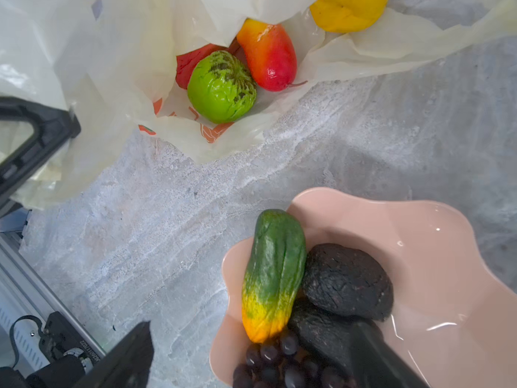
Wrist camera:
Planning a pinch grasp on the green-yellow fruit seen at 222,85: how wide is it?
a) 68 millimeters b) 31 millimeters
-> a
